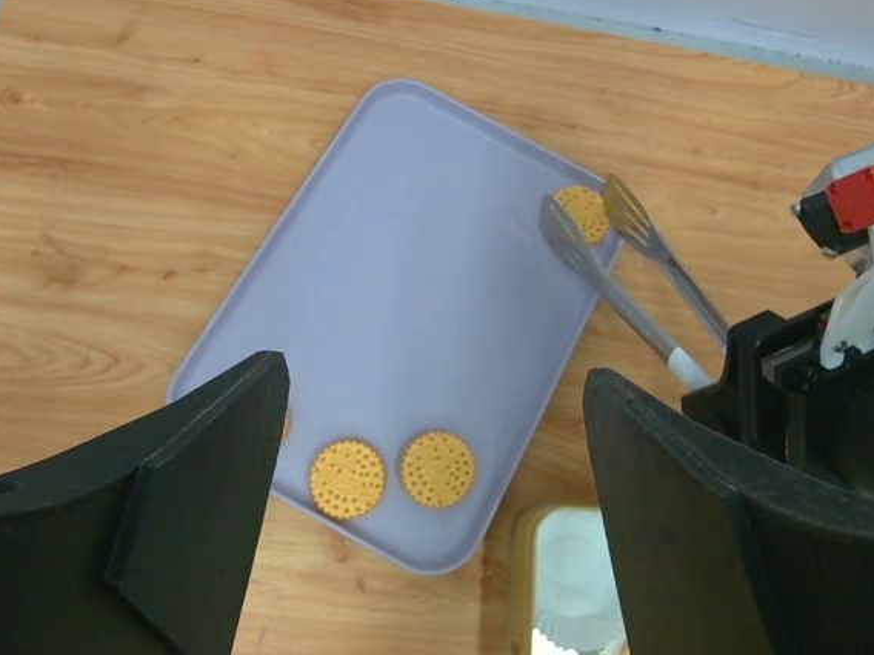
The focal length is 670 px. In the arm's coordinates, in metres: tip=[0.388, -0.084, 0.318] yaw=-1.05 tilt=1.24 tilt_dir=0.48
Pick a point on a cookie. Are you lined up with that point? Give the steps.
Cookie: at (345, 478)
Going straight down, the gripper lands at: (386, 484)
Offset right in the image ≈ -0.026 m
Offset up in the image ≈ 0.002 m
Image right, in the arm's axes = (cos(yaw), sin(yaw)) = (cos(-1.05), sin(-1.05)) = (0.498, -0.867)
Image up, in the arm's axes = (-sin(yaw), cos(yaw)) = (0.867, 0.498)
Move = offset right × image right + offset up × image up = -0.026 × (0.498, -0.867) + 0.002 × (0.867, 0.498) = (-0.011, 0.024) m
New position = tip + move = (0.388, -0.084) + (-0.011, 0.024) = (0.377, -0.060) m
Distance to move = √((-0.011)² + 0.024²) = 0.026 m
Lined up (within 0.02 m)? 0.026 ≥ 0.02, so no
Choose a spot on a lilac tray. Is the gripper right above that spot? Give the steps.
Lilac tray: at (413, 297)
Going straight down, the gripper lands at: (386, 484)
Offset right in the image ≈ 0.013 m
Offset up in the image ≈ 0.126 m
Image right, in the arm's axes = (cos(yaw), sin(yaw)) = (cos(-1.05), sin(-1.05)) = (0.498, -0.867)
Image up, in the arm's axes = (-sin(yaw), cos(yaw)) = (0.867, 0.498)
Move = offset right × image right + offset up × image up = 0.013 × (0.498, -0.867) + 0.126 × (0.867, 0.498) = (0.116, 0.051) m
New position = tip + move = (0.388, -0.084) + (0.116, 0.051) = (0.504, -0.033) m
Distance to move = √(0.116² + 0.051²) = 0.127 m
Lined up (within 0.02 m)? 0.127 ≥ 0.02, so no
